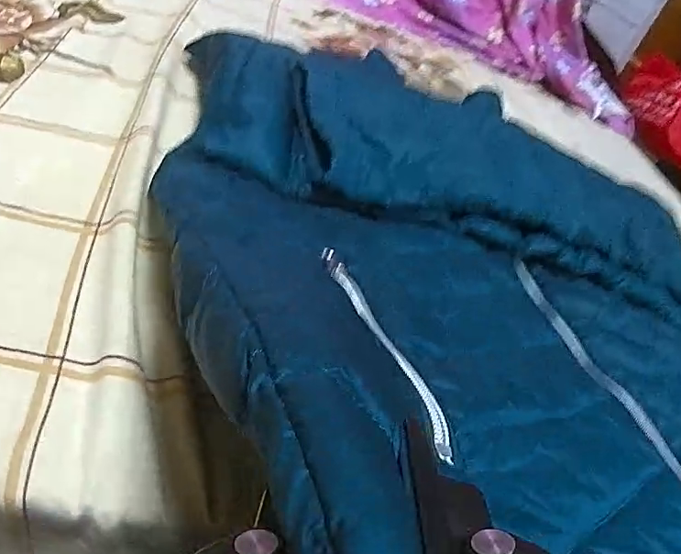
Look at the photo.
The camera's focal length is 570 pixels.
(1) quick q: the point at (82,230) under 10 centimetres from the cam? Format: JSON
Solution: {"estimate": false}
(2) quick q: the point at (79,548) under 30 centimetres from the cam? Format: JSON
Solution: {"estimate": true}
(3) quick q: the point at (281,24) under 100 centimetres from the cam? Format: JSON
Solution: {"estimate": true}
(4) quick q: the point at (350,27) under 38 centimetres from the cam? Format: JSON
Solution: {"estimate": false}
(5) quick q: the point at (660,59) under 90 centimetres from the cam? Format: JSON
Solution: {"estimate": false}
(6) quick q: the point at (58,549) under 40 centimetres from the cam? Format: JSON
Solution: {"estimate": true}
